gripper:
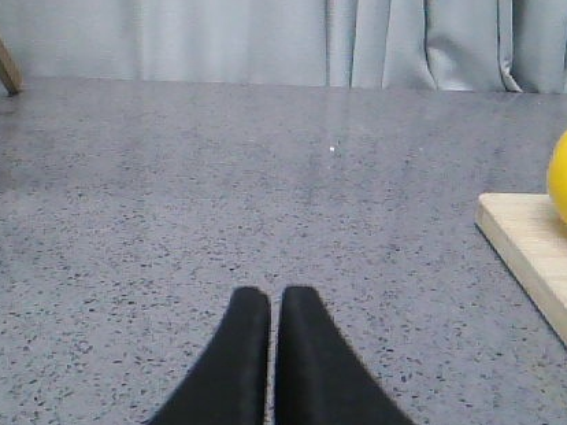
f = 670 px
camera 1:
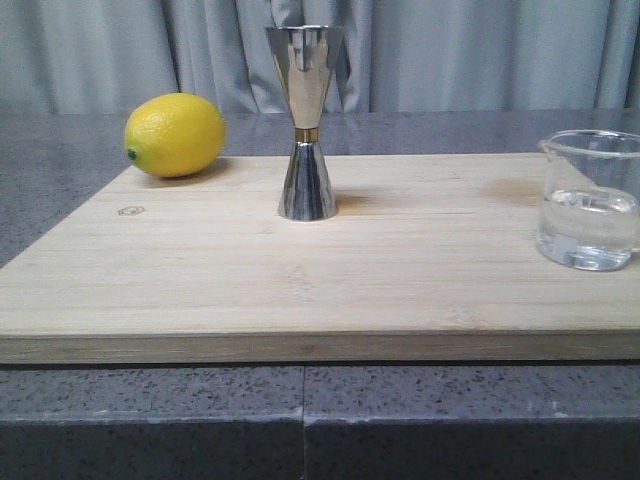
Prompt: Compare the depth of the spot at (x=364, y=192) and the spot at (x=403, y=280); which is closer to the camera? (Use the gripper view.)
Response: Of the spot at (x=364, y=192) and the spot at (x=403, y=280), the shallower in depth is the spot at (x=403, y=280).

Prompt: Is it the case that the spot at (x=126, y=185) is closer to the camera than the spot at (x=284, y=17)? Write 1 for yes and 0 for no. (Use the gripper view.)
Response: 1

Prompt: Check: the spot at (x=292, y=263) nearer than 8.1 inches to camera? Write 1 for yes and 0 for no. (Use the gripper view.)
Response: 0

